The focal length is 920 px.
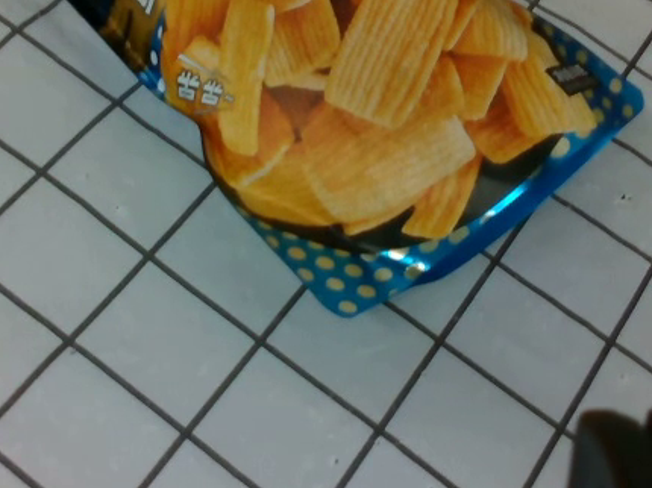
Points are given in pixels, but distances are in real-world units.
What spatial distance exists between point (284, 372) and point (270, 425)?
1.8 centimetres

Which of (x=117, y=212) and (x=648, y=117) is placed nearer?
(x=117, y=212)

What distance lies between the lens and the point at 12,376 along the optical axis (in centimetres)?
27.9

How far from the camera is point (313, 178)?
0.981 ft

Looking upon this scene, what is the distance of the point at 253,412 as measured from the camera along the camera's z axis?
0.951ft

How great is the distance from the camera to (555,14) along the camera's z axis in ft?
1.284

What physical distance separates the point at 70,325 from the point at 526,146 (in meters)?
0.155

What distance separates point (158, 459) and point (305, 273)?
0.241 feet

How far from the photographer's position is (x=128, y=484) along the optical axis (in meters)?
0.273

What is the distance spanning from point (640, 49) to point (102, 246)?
0.239 metres

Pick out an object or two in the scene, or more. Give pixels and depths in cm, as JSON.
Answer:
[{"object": "Vikar bag", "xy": [352, 62], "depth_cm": 30.1}]

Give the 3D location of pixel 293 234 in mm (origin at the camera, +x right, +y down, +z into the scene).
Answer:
(-11, -3, 302)

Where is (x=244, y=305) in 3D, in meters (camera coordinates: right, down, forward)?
(-0.027, 0.020, 0.305)

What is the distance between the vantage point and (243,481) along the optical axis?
0.920ft

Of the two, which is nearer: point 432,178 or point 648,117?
point 432,178

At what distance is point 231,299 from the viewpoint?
30.5cm

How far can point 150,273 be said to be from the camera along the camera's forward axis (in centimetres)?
30.2

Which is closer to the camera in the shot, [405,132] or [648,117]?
[405,132]
